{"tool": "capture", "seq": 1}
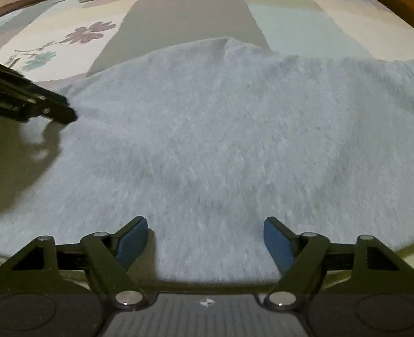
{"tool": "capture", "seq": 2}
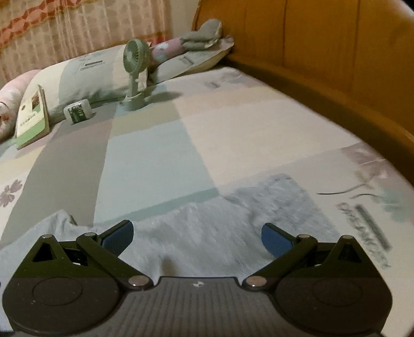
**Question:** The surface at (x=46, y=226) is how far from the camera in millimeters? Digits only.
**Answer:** 200

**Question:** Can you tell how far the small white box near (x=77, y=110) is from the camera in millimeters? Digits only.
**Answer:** 497

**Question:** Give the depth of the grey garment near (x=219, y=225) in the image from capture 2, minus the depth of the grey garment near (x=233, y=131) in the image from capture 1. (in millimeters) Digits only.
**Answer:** -45

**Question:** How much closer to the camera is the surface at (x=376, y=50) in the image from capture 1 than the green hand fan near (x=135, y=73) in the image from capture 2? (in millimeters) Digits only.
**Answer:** 145

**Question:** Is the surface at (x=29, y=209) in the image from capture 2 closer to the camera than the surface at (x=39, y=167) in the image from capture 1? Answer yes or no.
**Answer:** no

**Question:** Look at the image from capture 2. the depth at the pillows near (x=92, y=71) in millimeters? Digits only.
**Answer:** 568

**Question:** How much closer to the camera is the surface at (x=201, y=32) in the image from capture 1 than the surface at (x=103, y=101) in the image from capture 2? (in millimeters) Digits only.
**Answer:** 243

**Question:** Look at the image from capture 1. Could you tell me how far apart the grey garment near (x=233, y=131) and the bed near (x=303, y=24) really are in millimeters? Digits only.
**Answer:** 308

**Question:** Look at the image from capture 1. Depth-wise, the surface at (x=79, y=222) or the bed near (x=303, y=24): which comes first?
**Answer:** surface at (x=79, y=222)

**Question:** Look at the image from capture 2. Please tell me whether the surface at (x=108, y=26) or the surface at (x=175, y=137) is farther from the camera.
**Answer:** surface at (x=108, y=26)

